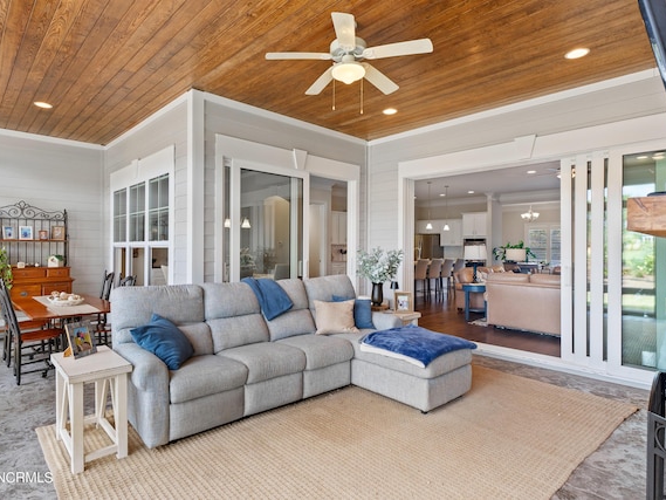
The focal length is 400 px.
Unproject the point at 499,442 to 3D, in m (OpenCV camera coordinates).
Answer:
(1.13, 1.30, 2.75)

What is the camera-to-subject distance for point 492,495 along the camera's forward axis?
2.17 m

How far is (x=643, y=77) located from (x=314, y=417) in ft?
14.1

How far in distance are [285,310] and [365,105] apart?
8.42 ft

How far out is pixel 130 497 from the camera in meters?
2.11

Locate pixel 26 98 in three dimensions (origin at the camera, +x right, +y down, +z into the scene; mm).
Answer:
(-3512, -1727, 4519)

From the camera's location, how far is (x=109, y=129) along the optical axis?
565cm

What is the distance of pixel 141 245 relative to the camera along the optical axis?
5399 mm

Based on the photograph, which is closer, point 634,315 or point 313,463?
point 313,463

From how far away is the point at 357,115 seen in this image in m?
5.07

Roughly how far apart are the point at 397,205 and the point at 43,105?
4.66m

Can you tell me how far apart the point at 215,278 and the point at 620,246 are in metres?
4.17

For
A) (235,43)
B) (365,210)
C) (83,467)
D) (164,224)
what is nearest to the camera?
(83,467)

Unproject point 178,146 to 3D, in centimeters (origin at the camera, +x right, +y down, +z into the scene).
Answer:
(-174, -116, 448)

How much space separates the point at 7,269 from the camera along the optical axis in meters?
5.32

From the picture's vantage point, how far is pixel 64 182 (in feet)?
20.5

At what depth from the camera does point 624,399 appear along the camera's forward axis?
3.58 meters

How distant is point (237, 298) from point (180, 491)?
1752 millimetres

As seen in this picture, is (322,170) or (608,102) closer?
(608,102)

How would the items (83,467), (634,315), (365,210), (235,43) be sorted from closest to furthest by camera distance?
(83,467) → (235,43) → (634,315) → (365,210)

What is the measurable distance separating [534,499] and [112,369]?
8.25 ft

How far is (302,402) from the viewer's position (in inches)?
132

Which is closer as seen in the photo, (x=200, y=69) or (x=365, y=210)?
(x=200, y=69)
